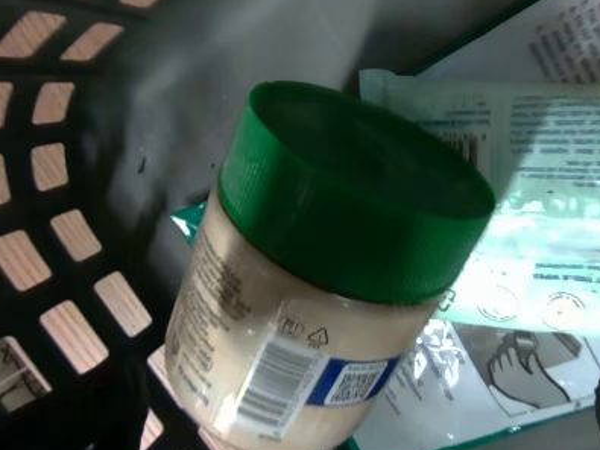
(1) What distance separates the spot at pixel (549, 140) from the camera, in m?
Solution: 0.126
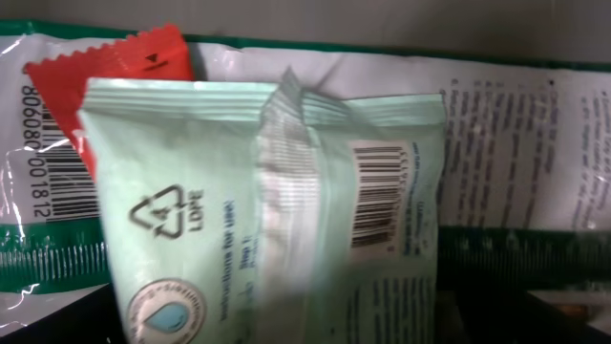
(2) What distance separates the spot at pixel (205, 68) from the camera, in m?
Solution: 0.090
